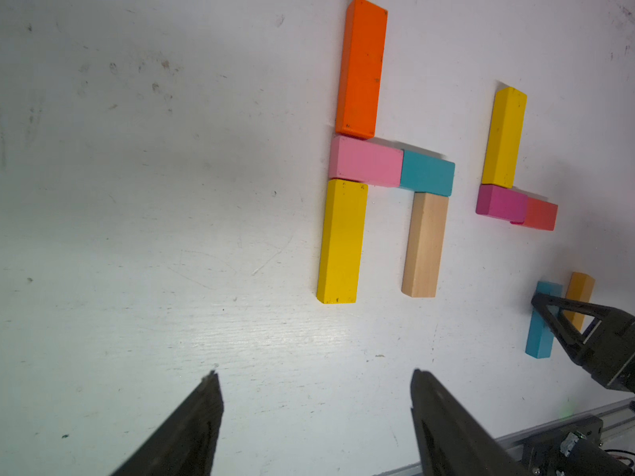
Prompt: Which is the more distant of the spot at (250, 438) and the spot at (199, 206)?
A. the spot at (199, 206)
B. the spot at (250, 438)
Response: B.

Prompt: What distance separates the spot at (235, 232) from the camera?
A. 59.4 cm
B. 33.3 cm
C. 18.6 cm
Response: C.

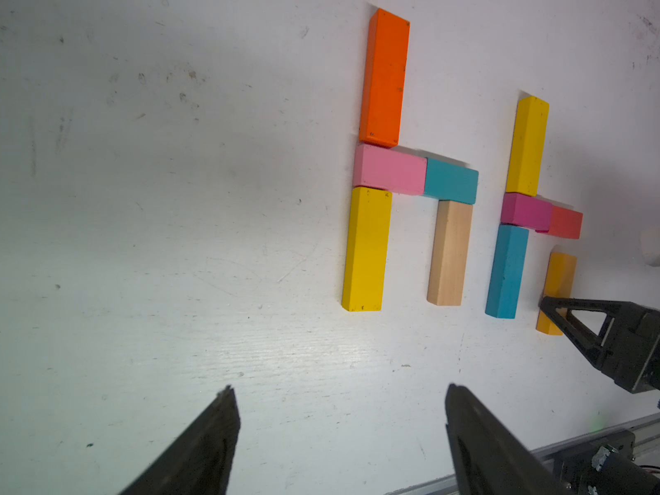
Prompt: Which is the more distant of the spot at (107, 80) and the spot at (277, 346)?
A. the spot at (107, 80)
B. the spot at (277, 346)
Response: B.

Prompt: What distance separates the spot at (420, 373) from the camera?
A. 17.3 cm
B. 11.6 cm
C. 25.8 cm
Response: C.

